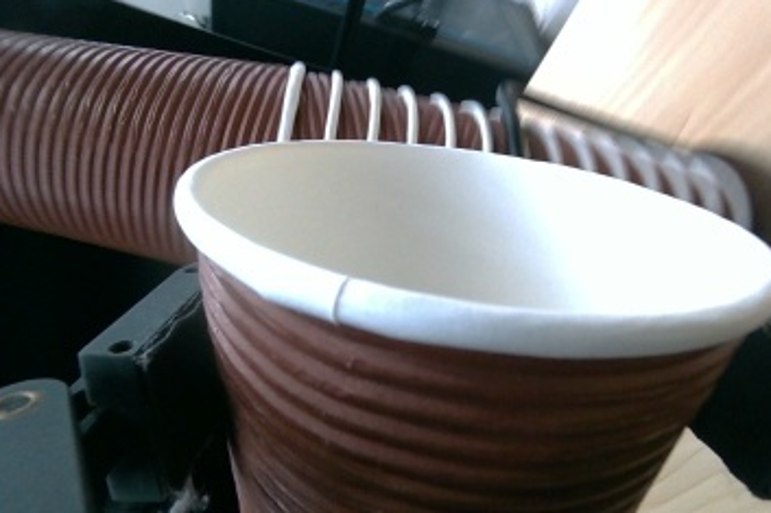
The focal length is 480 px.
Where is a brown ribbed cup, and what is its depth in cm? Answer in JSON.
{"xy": [385, 424], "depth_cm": 4.7}
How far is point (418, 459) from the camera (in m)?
0.048
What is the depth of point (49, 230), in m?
0.162
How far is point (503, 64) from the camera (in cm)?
150.8
